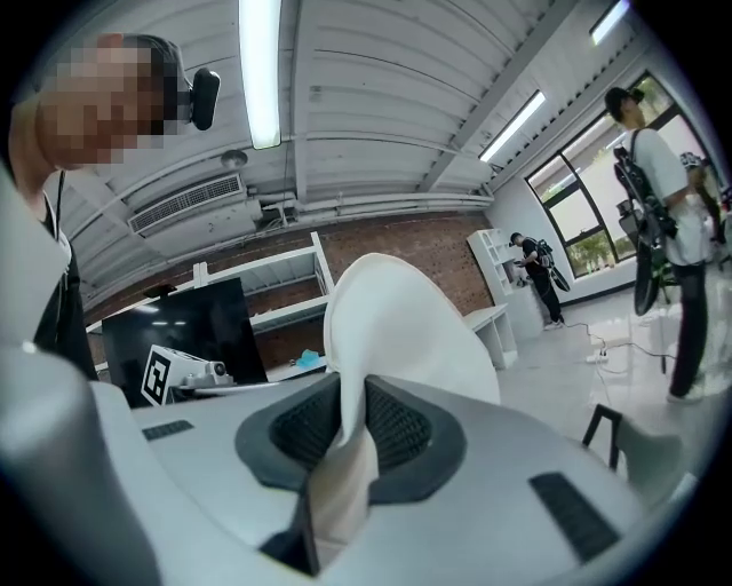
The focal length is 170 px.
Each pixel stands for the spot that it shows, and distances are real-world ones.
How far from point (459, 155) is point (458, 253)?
1.432 metres

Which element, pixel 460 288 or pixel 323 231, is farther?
pixel 460 288

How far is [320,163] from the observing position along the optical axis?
1554 millimetres

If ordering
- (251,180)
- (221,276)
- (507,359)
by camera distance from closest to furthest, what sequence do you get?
1. (221,276)
2. (251,180)
3. (507,359)

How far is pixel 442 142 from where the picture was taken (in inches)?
63.99

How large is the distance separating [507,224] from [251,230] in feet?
14.145

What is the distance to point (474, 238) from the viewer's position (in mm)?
2426

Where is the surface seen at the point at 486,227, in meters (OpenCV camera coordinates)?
(2.625, -1.299, 2.888)

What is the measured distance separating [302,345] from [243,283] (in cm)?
81.5

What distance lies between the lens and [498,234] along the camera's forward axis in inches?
98.68

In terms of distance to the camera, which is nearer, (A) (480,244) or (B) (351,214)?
(B) (351,214)

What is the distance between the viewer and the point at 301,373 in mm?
1064

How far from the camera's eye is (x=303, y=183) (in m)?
1.511

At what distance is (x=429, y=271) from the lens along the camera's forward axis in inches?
89.24

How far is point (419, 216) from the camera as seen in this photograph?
8.175 feet

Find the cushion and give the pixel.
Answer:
[400, 333]

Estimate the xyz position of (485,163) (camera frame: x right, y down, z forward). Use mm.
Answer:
(2157, -2152, 2091)

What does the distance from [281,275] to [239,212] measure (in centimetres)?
72.5
